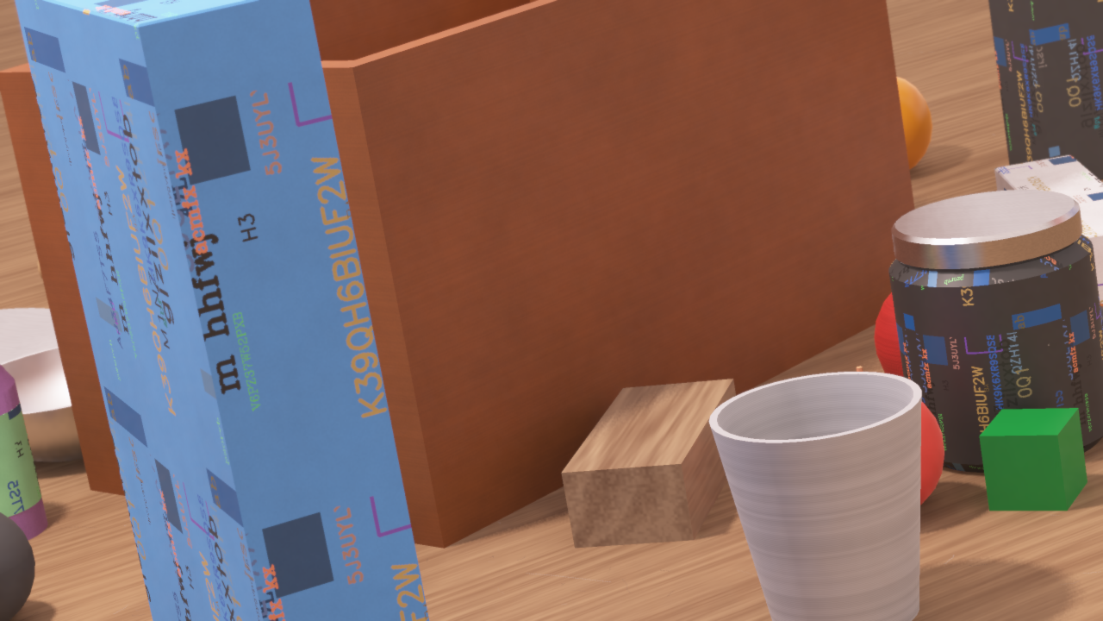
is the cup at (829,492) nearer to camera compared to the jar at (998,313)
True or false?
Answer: True
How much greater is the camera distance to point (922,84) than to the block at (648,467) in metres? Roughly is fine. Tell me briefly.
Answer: Something like 0.9 m.
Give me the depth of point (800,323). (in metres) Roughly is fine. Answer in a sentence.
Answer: The depth is 1.4 m.
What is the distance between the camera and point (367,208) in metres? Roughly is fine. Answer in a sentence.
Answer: Its depth is about 1.1 m.
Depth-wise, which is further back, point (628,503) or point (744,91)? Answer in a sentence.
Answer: Point (744,91), it's more distant.
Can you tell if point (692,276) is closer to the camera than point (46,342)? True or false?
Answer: True
